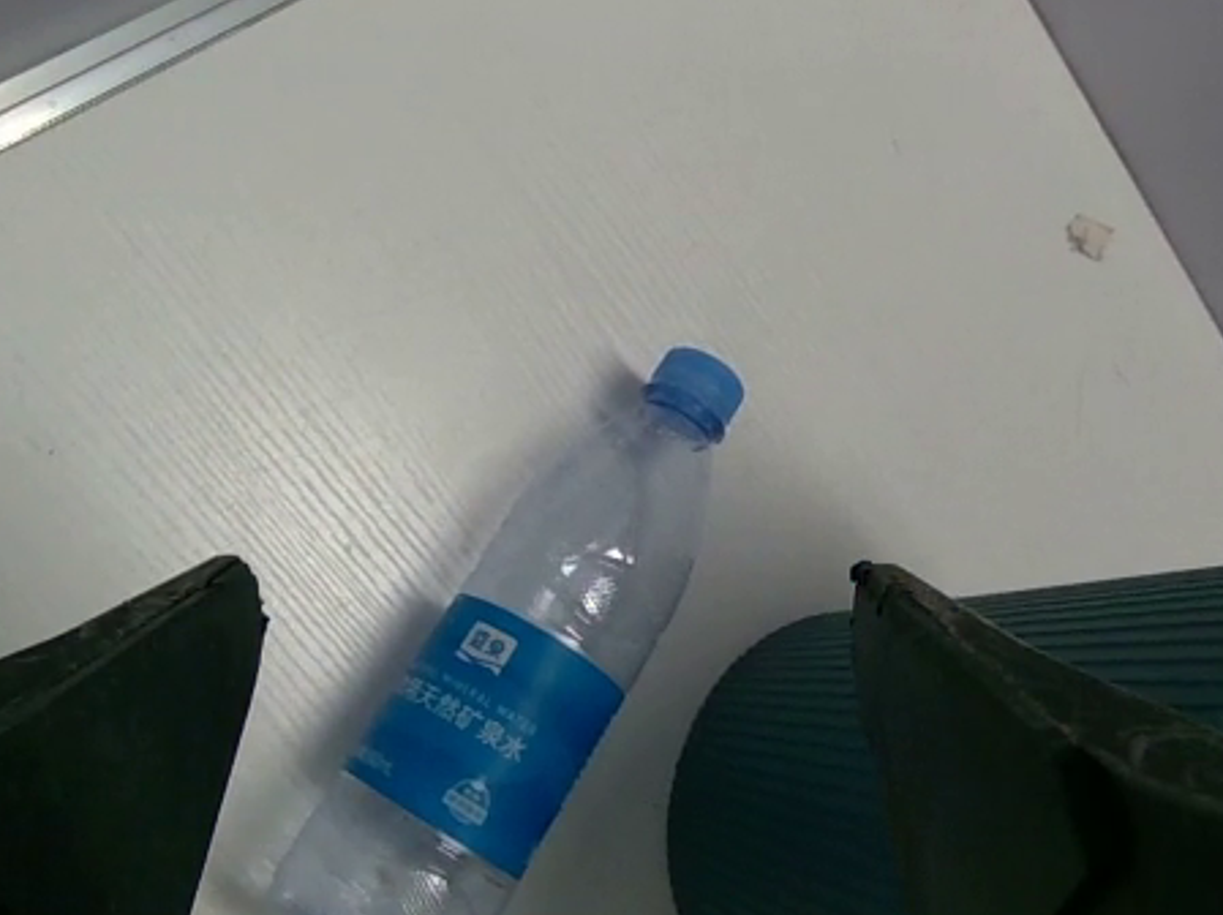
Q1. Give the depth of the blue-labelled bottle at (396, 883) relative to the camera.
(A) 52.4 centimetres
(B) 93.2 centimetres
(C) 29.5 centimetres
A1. C

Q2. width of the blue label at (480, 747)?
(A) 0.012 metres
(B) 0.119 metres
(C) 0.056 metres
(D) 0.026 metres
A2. C

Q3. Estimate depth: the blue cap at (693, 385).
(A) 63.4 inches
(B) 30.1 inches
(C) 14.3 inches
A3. C

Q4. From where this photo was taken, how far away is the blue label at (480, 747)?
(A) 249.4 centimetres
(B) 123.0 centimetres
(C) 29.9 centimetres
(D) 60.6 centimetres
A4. C

